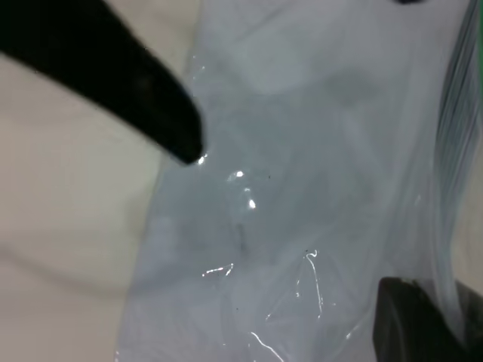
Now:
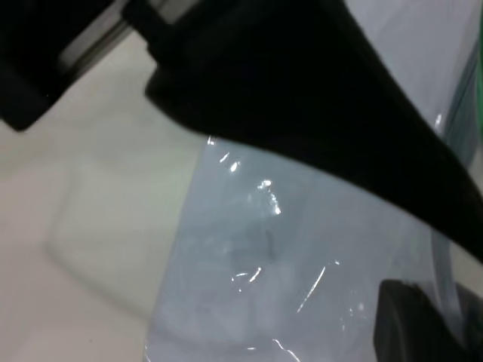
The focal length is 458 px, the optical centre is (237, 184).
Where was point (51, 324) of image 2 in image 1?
out of view
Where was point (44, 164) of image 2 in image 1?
out of view
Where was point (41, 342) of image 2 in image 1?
out of view
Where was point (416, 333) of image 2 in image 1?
on the gripper
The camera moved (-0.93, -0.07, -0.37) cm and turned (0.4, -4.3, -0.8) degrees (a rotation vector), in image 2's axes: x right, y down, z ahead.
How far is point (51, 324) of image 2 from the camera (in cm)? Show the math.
Match in image 1: out of view, so can't triangulate
Depth by eye ≈ 26.7 cm
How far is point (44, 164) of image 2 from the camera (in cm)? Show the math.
Match in image 1: out of view, so can't triangulate
Depth by eye ≈ 31.0 cm
